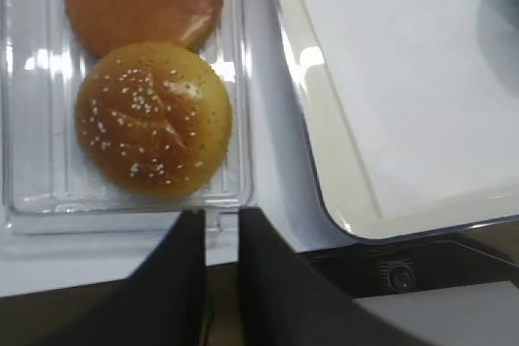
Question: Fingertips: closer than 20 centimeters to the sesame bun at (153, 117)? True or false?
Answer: True.

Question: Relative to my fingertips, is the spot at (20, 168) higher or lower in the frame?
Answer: Higher.

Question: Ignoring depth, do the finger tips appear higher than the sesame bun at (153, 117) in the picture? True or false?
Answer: False.

